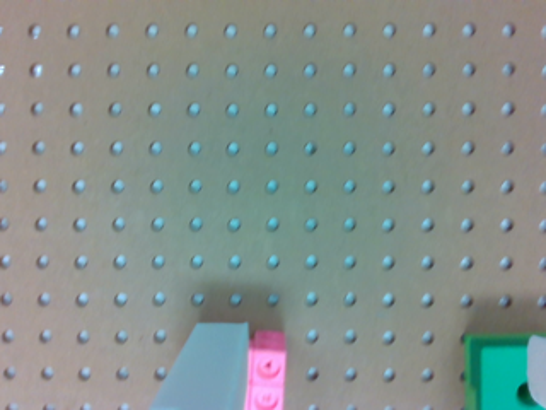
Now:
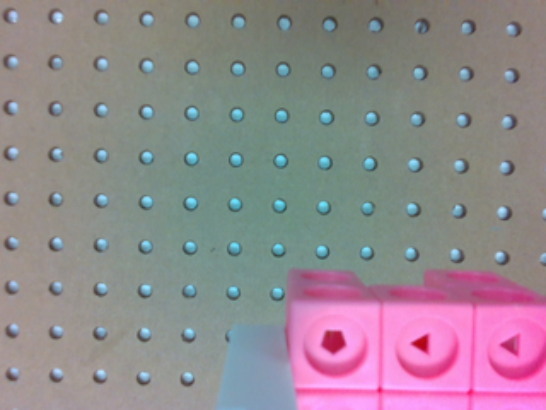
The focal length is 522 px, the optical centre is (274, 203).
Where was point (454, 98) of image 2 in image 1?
[341, 206]
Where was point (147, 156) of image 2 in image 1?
[81, 261]
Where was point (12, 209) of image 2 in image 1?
out of view
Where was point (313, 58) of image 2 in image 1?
[220, 176]
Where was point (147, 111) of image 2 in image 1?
[80, 224]
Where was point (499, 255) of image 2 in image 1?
[386, 336]
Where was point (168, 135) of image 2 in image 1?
[98, 244]
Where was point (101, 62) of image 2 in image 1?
[39, 184]
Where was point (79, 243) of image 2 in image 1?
[26, 337]
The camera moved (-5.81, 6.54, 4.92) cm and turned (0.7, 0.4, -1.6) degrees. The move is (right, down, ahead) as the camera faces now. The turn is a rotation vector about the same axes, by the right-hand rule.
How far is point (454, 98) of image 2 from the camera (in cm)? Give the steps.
In image 1: (341, 206)
Lens distortion: small
Without the rotation = (341, 206) rotated by (-0.7, -0.4, 1.6) degrees = (337, 214)
Disparity in x = 337 - 454 = -117 px
Pixels from centre = 337 - 274 = 63 px
Depth = (focal length * move right - pixels from centre * move ahead) / disparity = (522 * (-5.81) - 63 * 4.92) / (-117) = (-3032.82 - 309.96) / (-117) = -3342.78 / (-117) = 28.6 cm
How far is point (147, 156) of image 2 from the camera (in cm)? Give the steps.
In image 1: (81, 261)
Lens distortion: small
Without the rotation = (81, 261) rotated by (-0.7, -0.4, 1.6) degrees = (75, 262)
Disparity in y = 262 - 156 = 106 px
Pixels from centre = 262 - 203 = 59 px
Depth = (focal length * move down - pixels from centre * move ahead) / disparity = (522 * 6.54 - 59 * 4.92) / 106 = (3413.88 - 290.28) / 106 = 3123.6 / 106 = 29.5 cm
